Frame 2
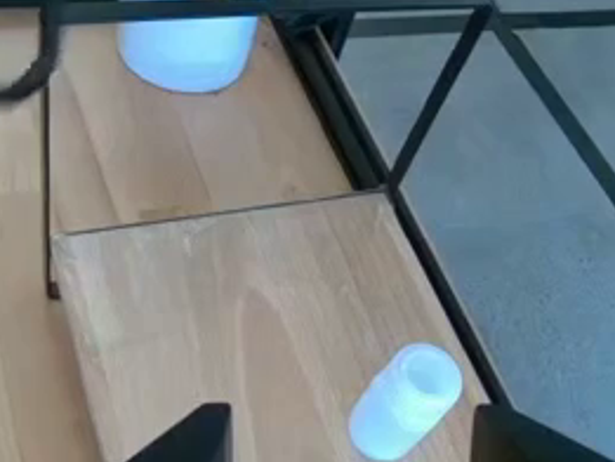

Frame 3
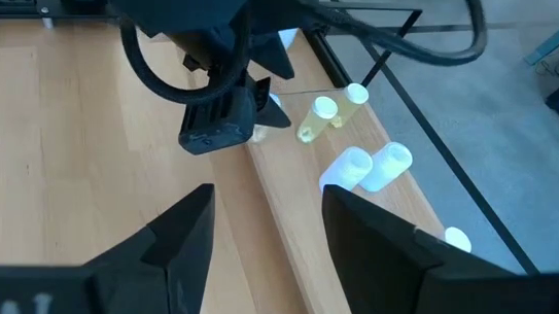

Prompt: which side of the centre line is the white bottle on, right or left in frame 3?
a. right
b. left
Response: a. right

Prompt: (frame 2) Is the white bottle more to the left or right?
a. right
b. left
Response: a. right

